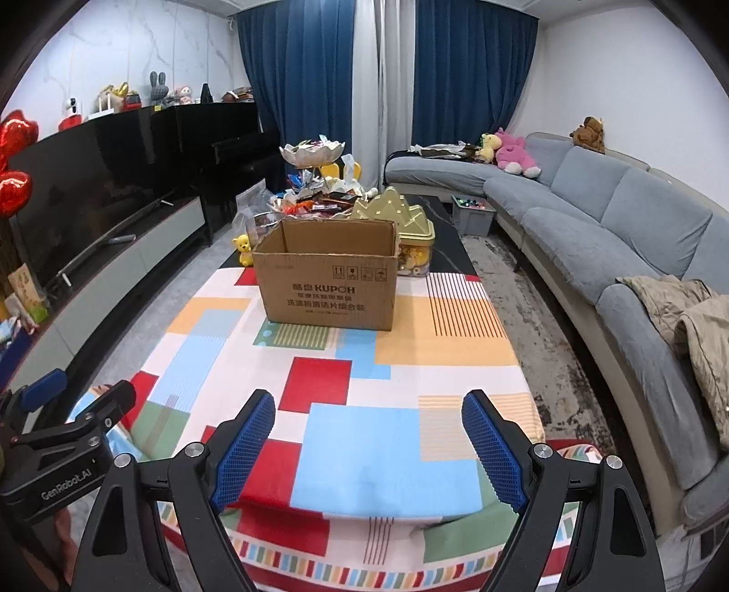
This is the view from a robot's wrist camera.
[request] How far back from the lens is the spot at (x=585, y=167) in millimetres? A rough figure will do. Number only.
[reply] 1313
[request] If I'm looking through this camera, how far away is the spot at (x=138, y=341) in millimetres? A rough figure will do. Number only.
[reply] 1028
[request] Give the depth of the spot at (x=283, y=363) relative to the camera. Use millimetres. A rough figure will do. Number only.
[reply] 439
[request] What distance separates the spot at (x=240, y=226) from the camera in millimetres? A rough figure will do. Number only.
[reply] 709
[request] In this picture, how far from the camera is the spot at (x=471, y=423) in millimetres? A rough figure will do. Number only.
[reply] 103
